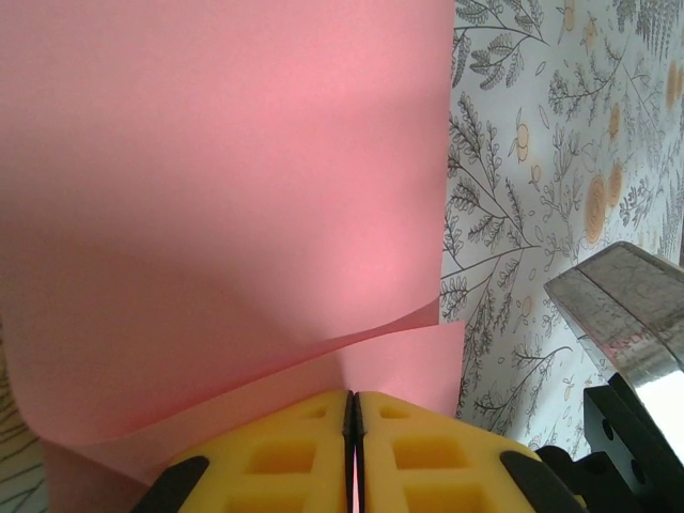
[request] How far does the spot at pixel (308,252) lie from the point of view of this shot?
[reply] 8.4 cm
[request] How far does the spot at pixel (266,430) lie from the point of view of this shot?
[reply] 7.1 cm
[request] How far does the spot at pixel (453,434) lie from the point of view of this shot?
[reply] 6.9 cm
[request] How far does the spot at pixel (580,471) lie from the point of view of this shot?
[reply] 12.3 cm
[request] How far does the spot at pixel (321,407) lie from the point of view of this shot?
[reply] 8.1 cm
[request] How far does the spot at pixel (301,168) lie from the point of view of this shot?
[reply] 8.0 cm
